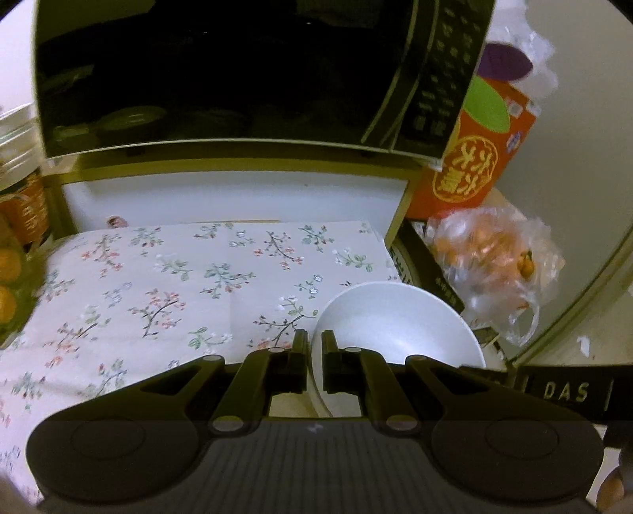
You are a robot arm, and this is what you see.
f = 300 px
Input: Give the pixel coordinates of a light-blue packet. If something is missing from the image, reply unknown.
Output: unknown
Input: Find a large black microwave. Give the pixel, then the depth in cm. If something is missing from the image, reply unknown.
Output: x=222, y=75, 20.2 centimetres
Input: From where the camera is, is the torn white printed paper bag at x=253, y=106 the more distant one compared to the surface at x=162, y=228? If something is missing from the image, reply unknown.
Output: unknown
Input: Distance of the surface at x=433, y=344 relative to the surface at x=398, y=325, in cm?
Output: 2.9 centimetres.
